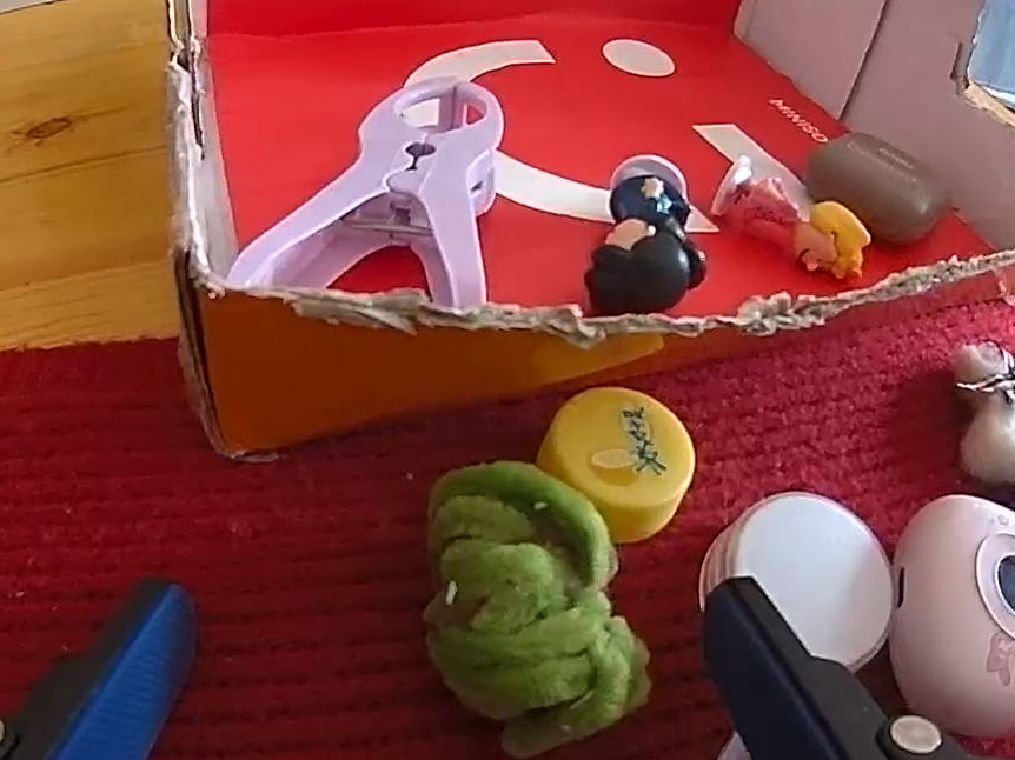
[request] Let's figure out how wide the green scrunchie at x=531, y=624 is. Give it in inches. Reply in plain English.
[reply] To grasp the green scrunchie at x=531, y=624, the gripper must open about 1.2 in.
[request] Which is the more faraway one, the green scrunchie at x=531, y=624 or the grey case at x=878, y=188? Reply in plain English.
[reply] Comparing the grey case at x=878, y=188 and the green scrunchie at x=531, y=624, the more distant object is the grey case.
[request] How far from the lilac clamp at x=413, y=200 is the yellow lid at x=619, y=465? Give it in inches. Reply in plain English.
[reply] distance from the yellow lid at x=619, y=465 to the lilac clamp at x=413, y=200 is roughly 3.0 in
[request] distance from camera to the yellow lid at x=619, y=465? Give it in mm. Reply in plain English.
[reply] The distance from the camera to the yellow lid at x=619, y=465 is 130 mm.
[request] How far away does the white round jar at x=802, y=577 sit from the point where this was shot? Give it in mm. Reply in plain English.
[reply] In this image, the depth of the white round jar at x=802, y=577 is roughly 118 mm.
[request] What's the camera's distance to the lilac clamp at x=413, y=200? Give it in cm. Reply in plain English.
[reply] The lilac clamp at x=413, y=200 has a depth from the camera of 15.9 cm.
